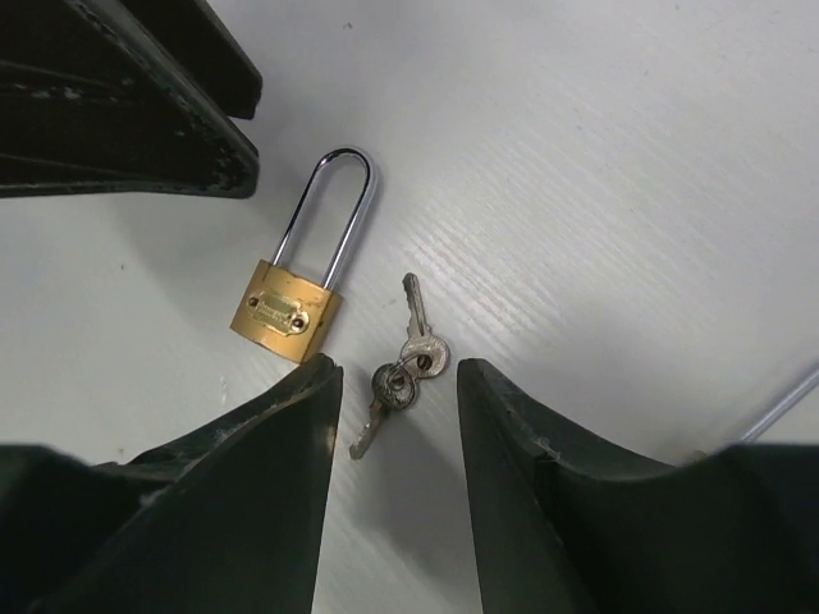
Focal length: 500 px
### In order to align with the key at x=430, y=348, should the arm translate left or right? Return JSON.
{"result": "right"}

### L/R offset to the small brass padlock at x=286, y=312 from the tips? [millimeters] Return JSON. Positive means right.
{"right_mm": -36}

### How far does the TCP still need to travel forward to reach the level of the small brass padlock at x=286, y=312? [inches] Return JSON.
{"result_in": 0.8}

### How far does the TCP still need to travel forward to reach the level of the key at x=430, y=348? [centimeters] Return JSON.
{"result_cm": 1.0}

